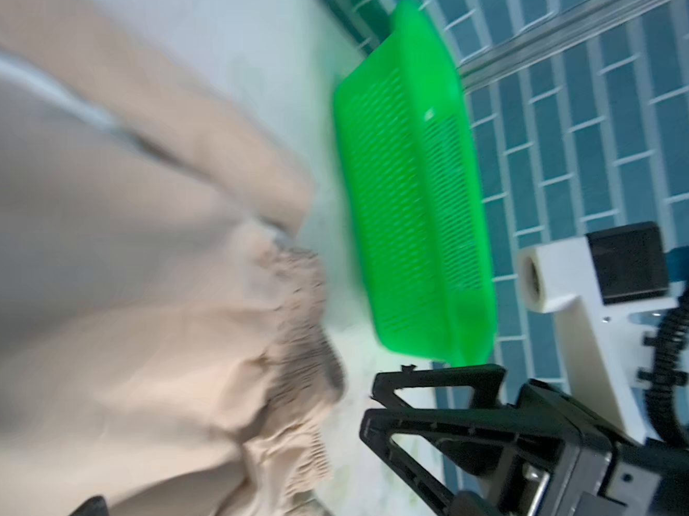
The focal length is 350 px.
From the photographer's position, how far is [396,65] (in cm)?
36.7

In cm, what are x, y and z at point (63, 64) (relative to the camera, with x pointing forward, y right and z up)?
(16.1, -13.8, 8.9)

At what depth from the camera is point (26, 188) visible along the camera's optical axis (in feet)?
0.447

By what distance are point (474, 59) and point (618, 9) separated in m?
0.171

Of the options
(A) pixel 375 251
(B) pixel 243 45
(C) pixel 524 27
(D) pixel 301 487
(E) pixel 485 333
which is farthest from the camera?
(C) pixel 524 27

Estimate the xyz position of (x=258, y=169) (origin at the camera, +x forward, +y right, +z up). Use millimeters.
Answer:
(280, -71, 65)

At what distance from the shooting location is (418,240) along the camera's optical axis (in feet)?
1.201

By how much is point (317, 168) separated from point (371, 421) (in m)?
0.247

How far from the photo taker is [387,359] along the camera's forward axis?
448 mm

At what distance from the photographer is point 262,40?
1.033ft

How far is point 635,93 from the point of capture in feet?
1.946

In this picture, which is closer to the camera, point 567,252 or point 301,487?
point 567,252

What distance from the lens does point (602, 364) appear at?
6.67 inches

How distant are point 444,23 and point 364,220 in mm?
338

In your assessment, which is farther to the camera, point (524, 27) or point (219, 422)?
point (524, 27)

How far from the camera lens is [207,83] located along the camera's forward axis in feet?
0.810

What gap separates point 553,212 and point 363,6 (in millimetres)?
398

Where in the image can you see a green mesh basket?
(415,183)
